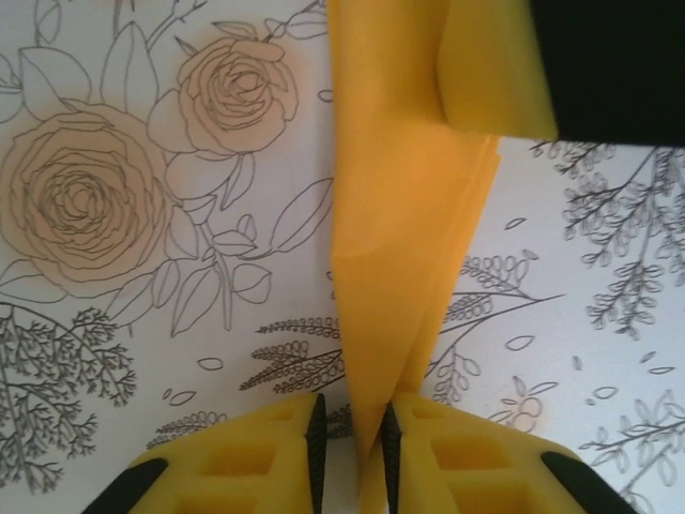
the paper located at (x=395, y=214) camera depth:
3.6 in
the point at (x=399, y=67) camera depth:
3.5 in
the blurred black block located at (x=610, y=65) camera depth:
1.9 in
